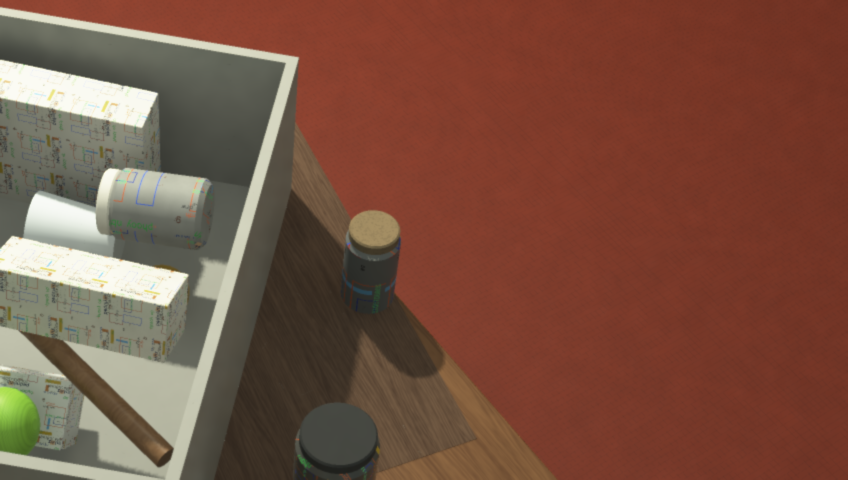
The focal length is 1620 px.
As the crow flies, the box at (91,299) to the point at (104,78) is 0.39 m.
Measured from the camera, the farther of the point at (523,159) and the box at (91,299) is the point at (523,159).
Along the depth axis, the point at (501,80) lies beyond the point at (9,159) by 1.23 m.
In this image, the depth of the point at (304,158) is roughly 2.06 m.
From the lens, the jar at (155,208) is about 1.78 m away.
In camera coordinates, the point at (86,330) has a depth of 1.63 m.
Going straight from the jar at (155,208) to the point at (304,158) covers 0.32 m.
